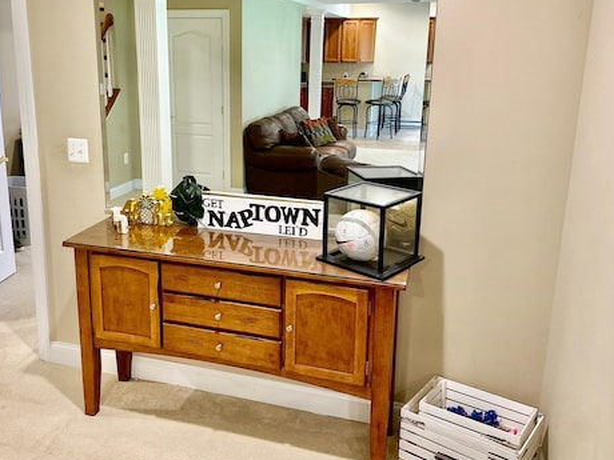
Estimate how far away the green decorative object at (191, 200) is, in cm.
253.5
